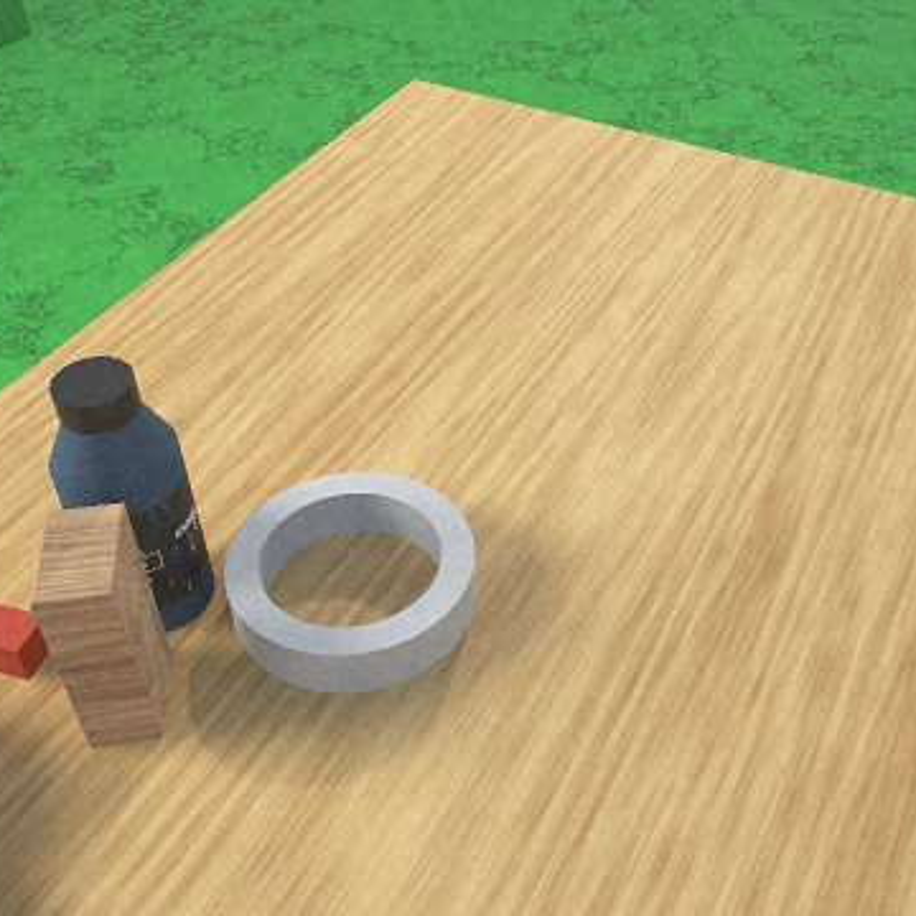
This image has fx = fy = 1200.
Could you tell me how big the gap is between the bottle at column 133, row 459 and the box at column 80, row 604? 0.7 centimetres.
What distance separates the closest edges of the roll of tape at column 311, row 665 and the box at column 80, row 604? 2.7 centimetres.
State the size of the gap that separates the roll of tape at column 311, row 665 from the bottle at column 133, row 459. 0.9 centimetres.
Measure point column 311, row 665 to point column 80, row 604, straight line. 9.6 centimetres.
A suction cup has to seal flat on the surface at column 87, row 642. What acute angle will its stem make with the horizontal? 0 degrees.
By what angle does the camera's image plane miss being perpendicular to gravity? 48 degrees.
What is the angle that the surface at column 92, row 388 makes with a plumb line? 90 degrees.
